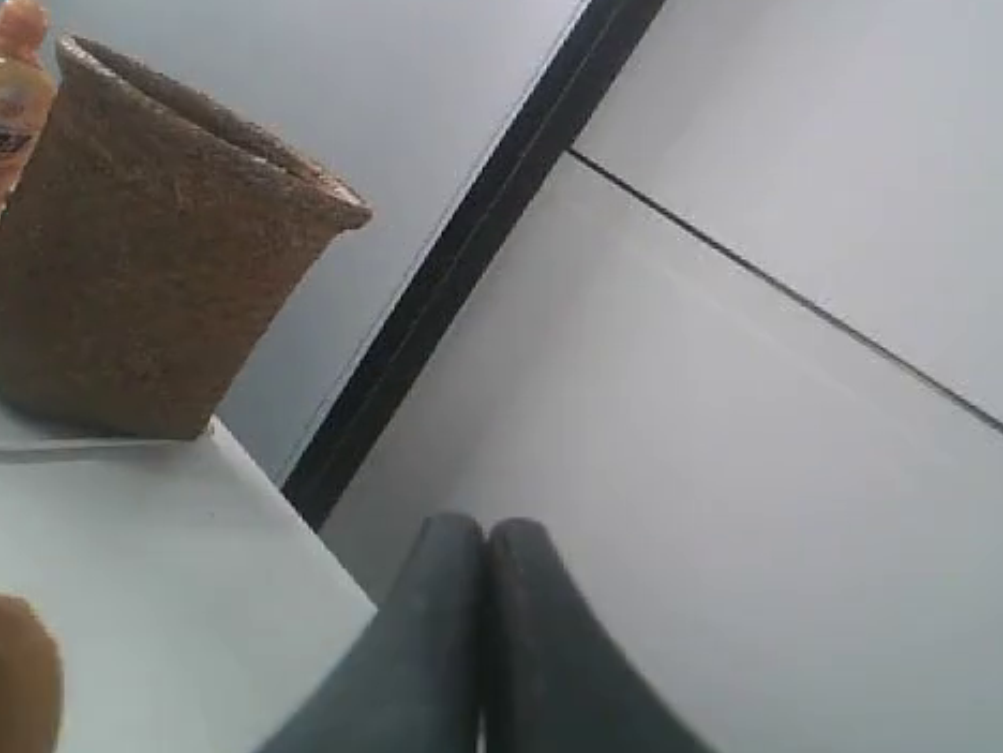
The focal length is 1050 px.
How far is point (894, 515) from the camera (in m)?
1.044
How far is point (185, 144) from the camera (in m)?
0.718
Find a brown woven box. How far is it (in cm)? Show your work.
Pixel: (161, 224)
Endpoints: (11, 201), (264, 328)
Apparent size = sqrt((264 - 11)^2 + (328 - 201)^2) = 283 px
Real size ≈ 20.4 cm
Depth = focal length * real size / apparent size = 1050 * 20.4 / 283 = 75.7 cm
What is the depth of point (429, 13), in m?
1.378
